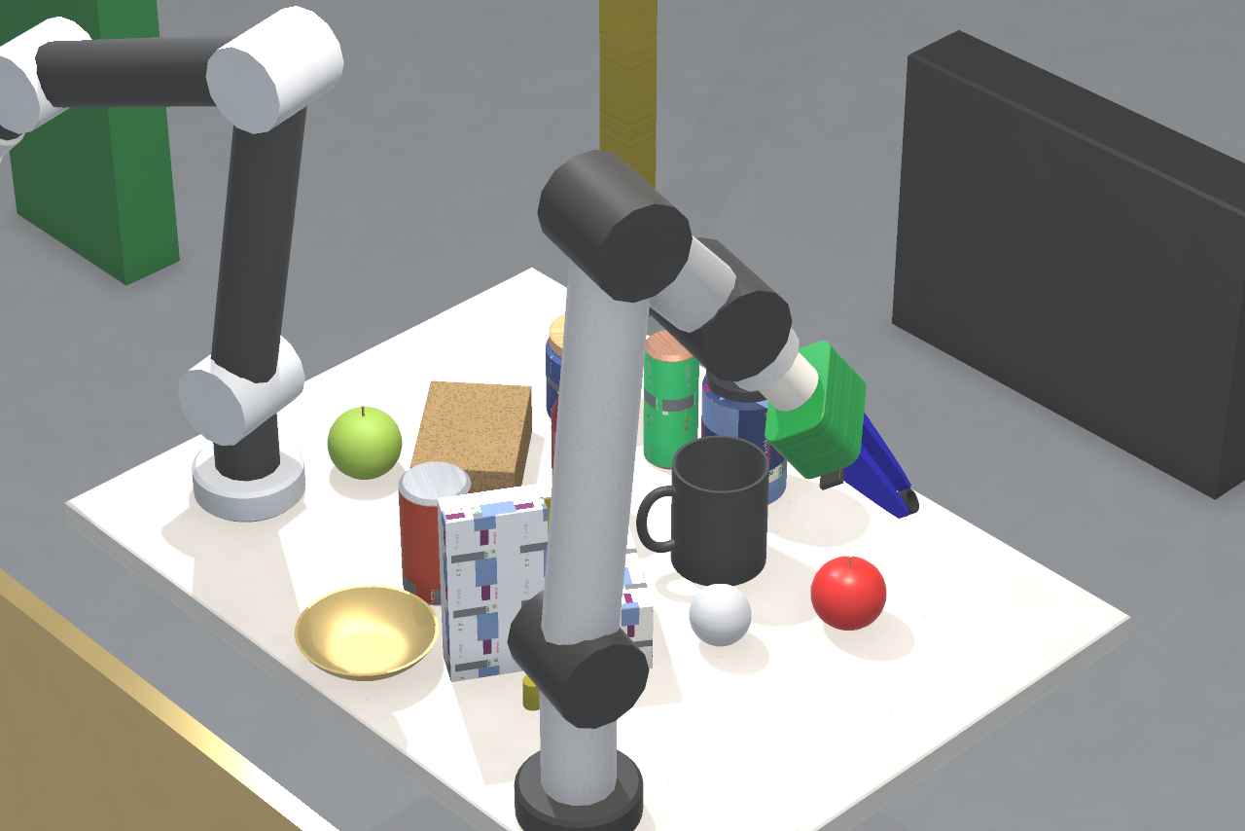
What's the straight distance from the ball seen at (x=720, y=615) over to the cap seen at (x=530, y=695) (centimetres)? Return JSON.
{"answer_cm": 19}
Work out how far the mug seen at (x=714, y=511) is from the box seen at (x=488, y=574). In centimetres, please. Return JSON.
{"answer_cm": 24}
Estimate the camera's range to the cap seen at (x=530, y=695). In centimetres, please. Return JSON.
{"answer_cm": 288}
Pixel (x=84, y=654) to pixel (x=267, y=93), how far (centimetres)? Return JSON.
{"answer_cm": 51}
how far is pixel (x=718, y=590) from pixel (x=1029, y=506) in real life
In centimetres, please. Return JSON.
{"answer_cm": 129}
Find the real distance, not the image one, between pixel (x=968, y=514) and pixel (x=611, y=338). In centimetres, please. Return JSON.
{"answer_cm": 173}
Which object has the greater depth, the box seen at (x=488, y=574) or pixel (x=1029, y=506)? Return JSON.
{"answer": "pixel (x=1029, y=506)"}
